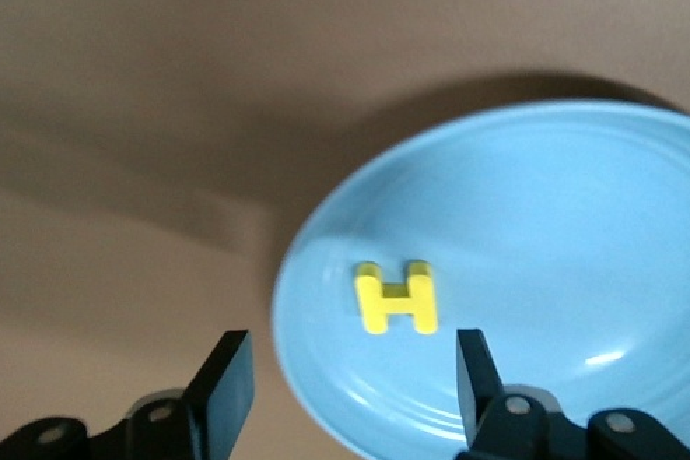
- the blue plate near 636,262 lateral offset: right 10.5cm
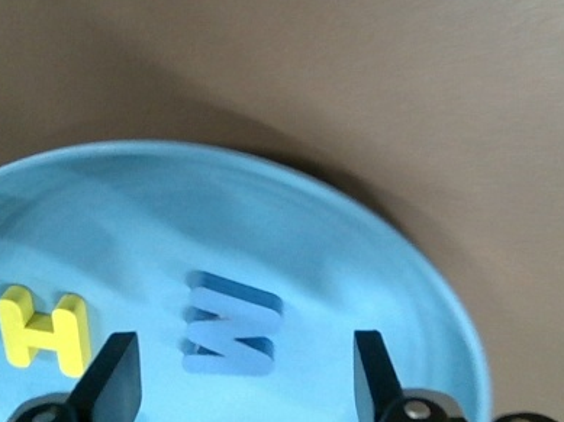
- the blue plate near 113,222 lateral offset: left 4.3cm
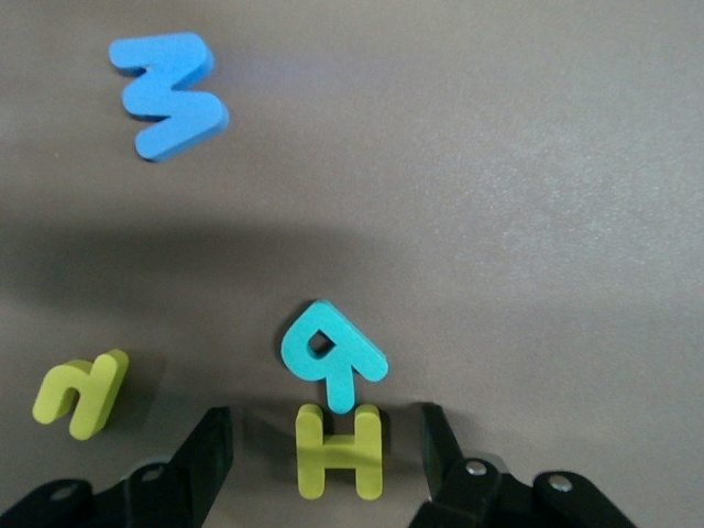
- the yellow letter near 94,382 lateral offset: left 7.9cm
